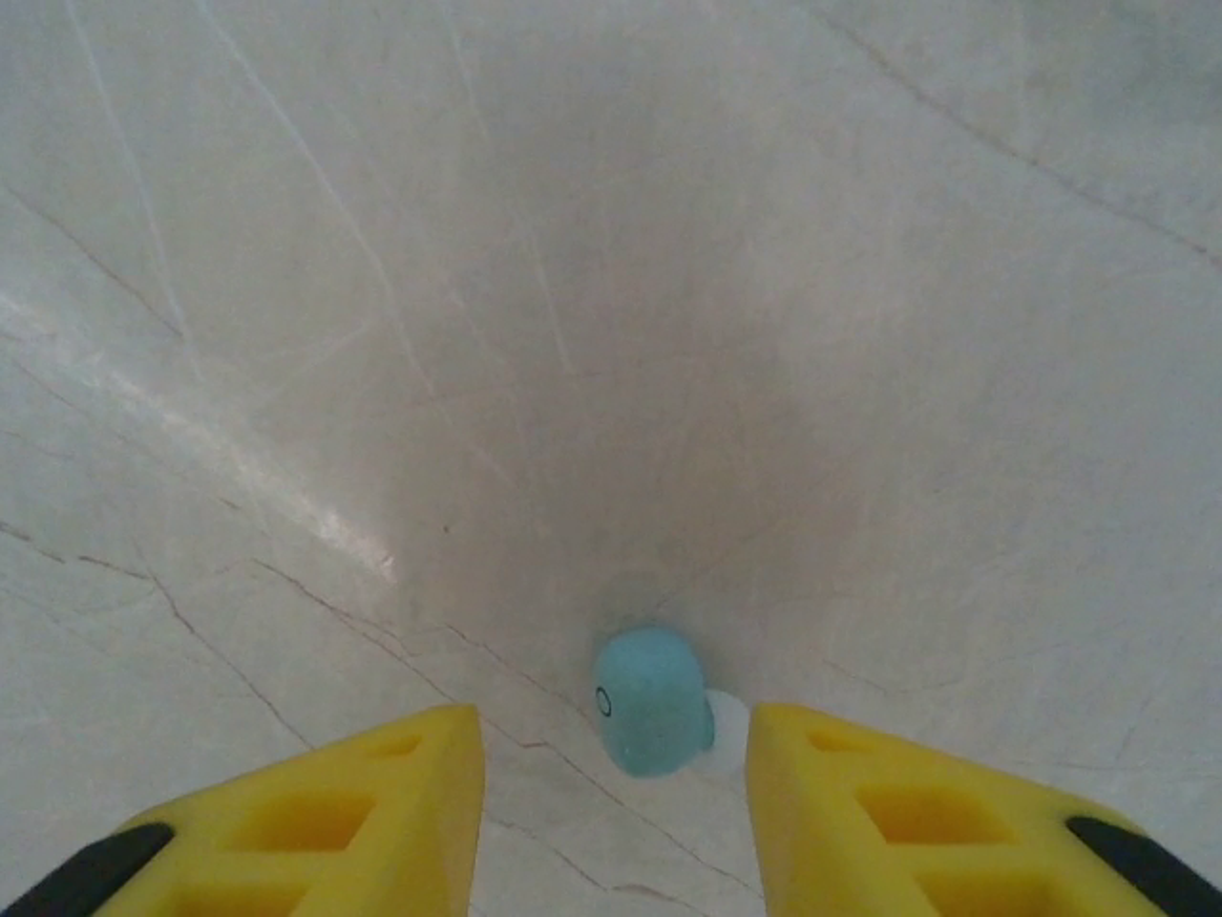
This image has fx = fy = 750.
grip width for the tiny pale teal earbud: 1.5 cm
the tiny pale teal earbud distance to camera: 10.2 cm
